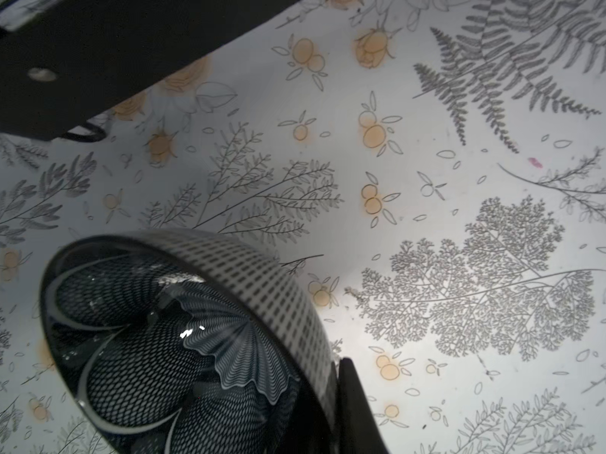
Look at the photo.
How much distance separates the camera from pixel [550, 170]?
approx. 12.5 cm
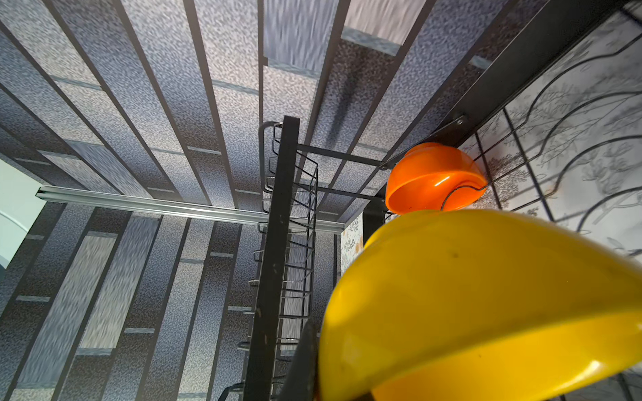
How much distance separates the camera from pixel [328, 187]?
approx. 63.8 cm
